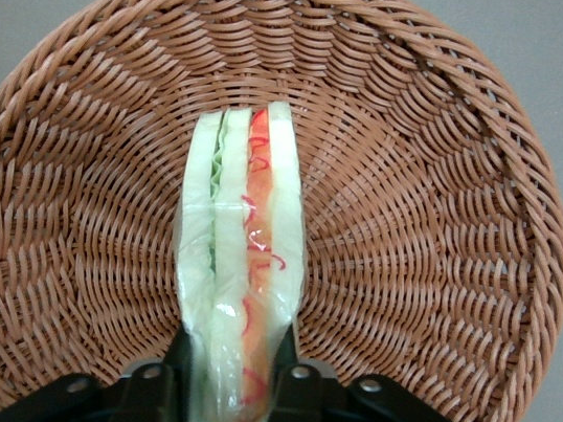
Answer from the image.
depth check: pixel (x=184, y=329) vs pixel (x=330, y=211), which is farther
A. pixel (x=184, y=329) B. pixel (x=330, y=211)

B.

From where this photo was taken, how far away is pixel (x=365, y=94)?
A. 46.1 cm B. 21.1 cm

B.

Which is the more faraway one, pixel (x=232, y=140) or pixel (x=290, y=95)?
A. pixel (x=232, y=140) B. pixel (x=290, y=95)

B.

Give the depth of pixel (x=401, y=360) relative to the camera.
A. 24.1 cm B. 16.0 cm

A.

